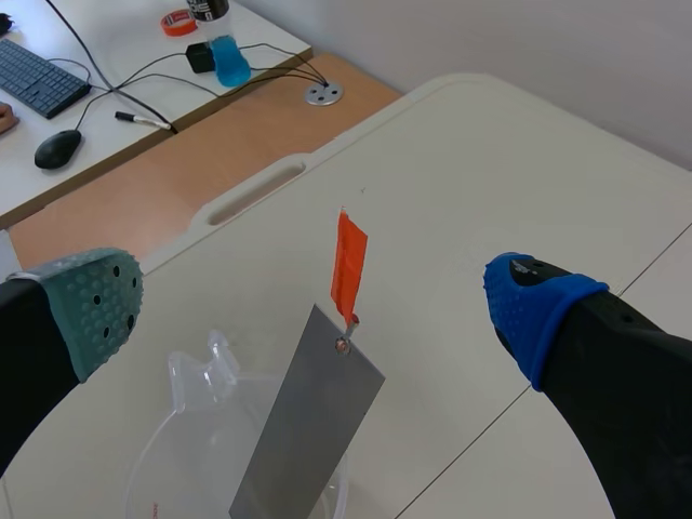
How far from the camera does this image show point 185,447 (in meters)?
0.27

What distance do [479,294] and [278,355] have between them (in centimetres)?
15.0

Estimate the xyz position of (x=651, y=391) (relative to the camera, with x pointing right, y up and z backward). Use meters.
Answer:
(0.048, -0.022, -0.067)

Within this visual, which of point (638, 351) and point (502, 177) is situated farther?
point (502, 177)

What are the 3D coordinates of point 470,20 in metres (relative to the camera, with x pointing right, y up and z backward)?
(0.166, 0.331, -0.584)

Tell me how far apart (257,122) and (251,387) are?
0.62 meters

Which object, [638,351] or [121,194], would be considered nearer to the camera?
[638,351]

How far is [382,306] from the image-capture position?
0.31 meters

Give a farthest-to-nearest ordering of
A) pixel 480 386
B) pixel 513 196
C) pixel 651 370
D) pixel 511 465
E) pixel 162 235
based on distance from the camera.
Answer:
pixel 162 235, pixel 513 196, pixel 480 386, pixel 511 465, pixel 651 370

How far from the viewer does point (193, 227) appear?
1.216 feet

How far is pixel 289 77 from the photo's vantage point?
86.4 centimetres

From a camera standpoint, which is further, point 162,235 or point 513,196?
point 162,235

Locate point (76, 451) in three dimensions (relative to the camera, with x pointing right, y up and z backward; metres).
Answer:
(-0.180, -0.127, -0.273)

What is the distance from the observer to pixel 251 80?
2.819 ft

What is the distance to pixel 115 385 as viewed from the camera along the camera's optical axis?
0.971 feet

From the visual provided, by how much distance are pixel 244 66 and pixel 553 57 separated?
0.59 meters

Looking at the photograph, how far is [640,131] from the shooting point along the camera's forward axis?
49.4 centimetres

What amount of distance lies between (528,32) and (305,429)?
0.56m

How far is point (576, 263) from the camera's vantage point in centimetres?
31.1

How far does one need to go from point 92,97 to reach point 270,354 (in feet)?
2.85

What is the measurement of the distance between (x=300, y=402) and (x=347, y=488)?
0.330 ft

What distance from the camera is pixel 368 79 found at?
2.717 feet

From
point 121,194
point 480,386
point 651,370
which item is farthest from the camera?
point 121,194
